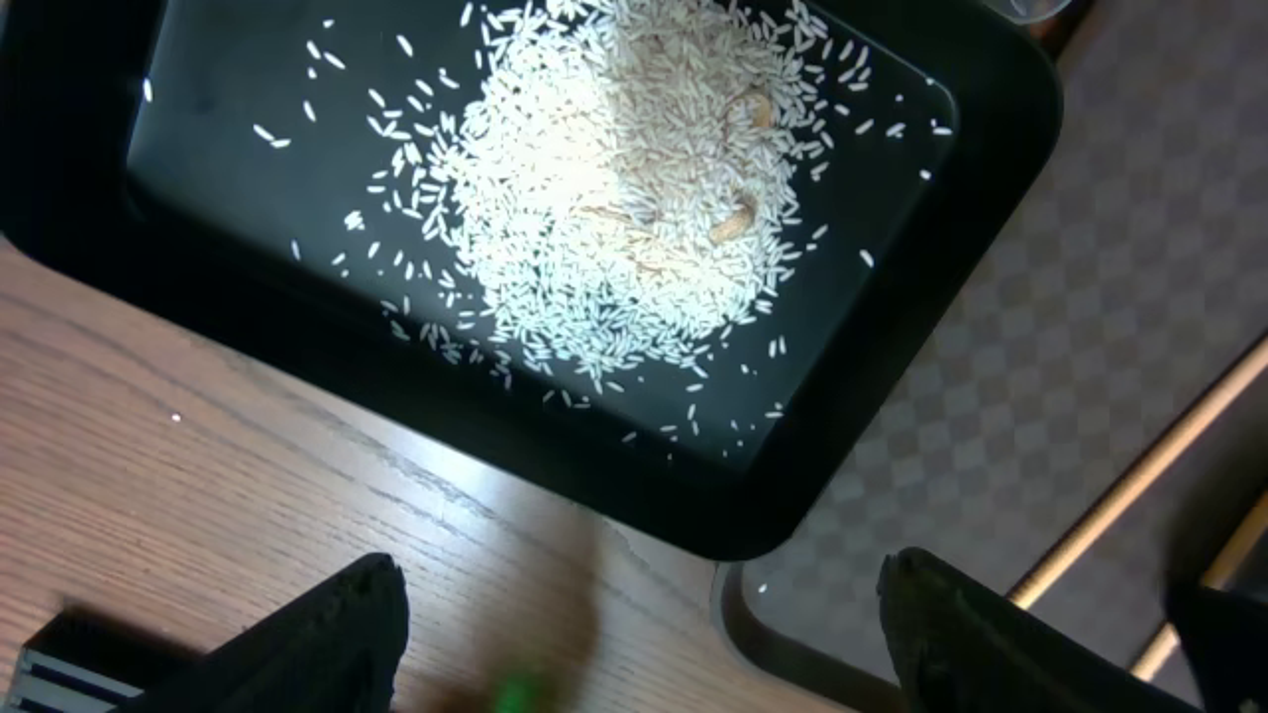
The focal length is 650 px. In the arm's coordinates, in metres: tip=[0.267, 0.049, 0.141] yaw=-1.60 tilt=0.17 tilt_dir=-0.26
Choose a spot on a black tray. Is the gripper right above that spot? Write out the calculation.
Black tray: pixel (104, 226)
Going straight down, the gripper lands at: (621, 332)
Offset right in the image ~ -0.175 m
Offset up in the image ~ 0.038 m
Image right, in the arm's axes = (cos(yaw), sin(yaw)) = (cos(-1.60), sin(-1.60)) = (-0.029, -1.000)
Image up, in the arm's axes = (-sin(yaw), cos(yaw)) = (1.000, -0.029)
Move = offset right * image right + offset up * image up = -0.175 * (-0.029, -1.000) + 0.038 * (1.000, -0.029) = (0.043, 0.174) m
Goal = tip + move = (0.267, 0.049) + (0.043, 0.174) = (0.310, 0.223) m
Length of the move = sqrt(0.043**2 + 0.174**2) = 0.179 m
Lined up (within 0.02 m)? 0.179 >= 0.02, so no
